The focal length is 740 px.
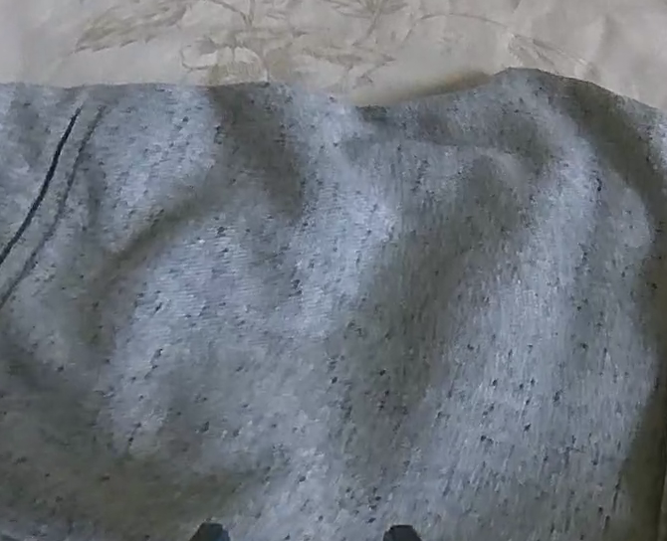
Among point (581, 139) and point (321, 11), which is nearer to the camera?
point (581, 139)

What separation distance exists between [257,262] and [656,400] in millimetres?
155

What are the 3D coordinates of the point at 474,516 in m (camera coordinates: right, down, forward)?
(0.045, 0.077, 0.222)

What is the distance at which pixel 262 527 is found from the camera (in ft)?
0.737

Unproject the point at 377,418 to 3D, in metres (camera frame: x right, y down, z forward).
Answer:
(0.015, 0.049, 0.244)

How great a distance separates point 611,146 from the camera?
294 mm

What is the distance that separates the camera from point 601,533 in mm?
216

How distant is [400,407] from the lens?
245mm

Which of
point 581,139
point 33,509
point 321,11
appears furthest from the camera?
point 321,11

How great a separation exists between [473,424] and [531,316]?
0.048 m

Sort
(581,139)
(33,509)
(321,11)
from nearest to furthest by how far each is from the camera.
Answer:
(33,509) < (581,139) < (321,11)

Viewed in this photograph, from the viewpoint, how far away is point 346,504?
22.8cm

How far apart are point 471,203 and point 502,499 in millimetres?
117

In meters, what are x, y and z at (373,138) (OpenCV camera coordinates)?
(0.017, -0.056, 0.310)

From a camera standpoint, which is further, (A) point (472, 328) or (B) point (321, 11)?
(B) point (321, 11)

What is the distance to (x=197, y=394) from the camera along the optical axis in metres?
0.251

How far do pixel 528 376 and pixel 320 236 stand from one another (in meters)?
0.094

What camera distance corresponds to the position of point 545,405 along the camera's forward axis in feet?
0.793

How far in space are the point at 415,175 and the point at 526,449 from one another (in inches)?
4.71

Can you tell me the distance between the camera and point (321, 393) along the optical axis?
0.251 metres

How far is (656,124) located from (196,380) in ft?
0.713

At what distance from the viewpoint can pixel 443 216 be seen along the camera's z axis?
285 mm

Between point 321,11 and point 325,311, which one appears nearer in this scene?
point 325,311
